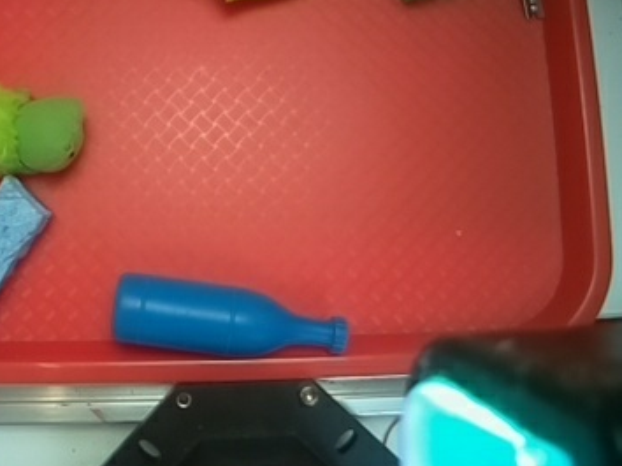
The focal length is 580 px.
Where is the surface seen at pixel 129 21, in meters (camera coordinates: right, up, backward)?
(-0.097, 0.116, -0.302)

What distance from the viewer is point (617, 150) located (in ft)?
1.176

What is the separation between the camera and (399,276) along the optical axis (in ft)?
1.057

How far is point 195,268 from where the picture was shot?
0.985 feet

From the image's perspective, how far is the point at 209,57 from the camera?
12.18 inches

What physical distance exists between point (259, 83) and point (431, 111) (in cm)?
9.6

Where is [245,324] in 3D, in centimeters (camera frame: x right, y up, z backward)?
(-3.0, -4.3, -27.5)

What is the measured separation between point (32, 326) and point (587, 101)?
1.046 feet

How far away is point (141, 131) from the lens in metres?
0.299

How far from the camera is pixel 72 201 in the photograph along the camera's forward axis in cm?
29.0

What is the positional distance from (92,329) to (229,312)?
76 millimetres

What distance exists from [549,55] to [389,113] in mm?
101

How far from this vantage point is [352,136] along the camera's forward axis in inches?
12.68

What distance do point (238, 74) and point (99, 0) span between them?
8.7cm

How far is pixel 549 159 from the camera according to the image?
1.131ft

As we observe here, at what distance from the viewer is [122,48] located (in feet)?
0.985

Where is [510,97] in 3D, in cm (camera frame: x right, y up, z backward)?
(11.1, 7.5, -34.2)

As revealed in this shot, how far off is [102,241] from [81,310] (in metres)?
0.037
